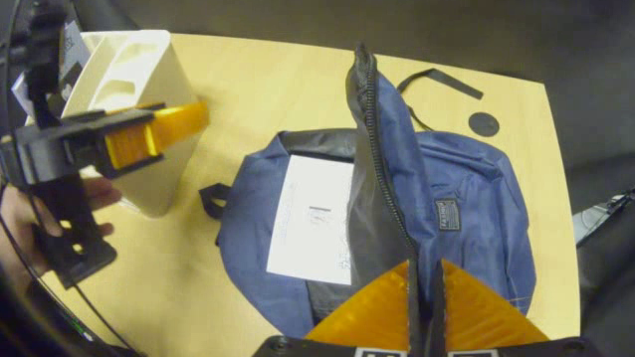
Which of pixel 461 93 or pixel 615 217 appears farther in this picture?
pixel 615 217

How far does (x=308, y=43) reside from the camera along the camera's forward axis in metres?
0.646

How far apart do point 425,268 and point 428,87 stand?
499 millimetres

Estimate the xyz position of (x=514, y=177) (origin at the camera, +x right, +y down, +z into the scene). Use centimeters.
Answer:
(25.8, 0.2, 37.9)

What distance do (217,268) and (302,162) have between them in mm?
214

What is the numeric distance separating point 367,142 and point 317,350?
4.14 inches

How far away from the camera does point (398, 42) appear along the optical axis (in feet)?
1.818

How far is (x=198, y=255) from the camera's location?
44.9 cm

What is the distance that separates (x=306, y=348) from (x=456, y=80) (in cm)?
59.4

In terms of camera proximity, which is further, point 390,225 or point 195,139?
point 195,139

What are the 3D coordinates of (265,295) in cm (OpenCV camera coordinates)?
(-7.6, 16.6, 38.9)

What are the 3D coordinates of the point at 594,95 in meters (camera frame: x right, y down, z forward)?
(0.520, -0.178, 0.443)

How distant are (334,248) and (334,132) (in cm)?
19.7

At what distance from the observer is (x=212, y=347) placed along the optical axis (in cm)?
37.9

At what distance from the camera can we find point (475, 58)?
0.522 m

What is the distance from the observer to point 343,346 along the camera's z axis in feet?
0.269

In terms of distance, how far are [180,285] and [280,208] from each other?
0.210 m

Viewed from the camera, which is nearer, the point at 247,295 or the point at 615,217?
the point at 247,295

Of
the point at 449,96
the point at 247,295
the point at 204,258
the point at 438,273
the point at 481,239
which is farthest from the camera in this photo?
the point at 449,96

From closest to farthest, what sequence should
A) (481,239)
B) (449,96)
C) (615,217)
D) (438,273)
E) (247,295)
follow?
(438,273) < (481,239) < (247,295) < (449,96) < (615,217)

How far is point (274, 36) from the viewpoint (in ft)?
2.160

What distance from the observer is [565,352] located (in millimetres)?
56

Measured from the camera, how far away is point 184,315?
0.406 metres
